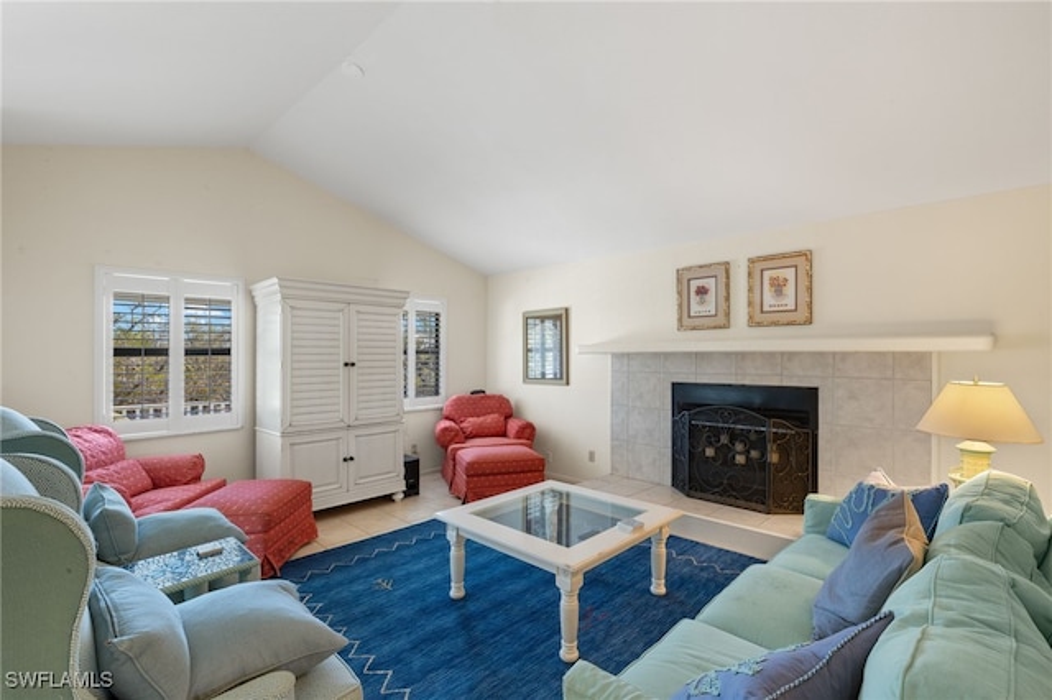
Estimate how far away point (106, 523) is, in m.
1.952
